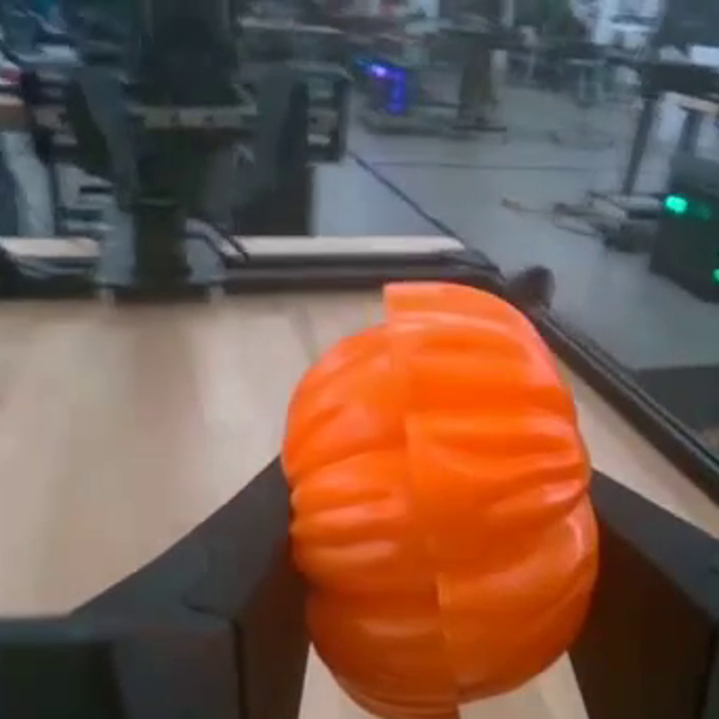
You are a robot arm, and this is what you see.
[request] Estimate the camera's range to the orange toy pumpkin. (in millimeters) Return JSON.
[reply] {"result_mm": 79}
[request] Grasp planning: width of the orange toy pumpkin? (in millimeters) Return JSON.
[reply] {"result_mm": 36}
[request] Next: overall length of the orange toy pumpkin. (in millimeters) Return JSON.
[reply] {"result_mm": 56}
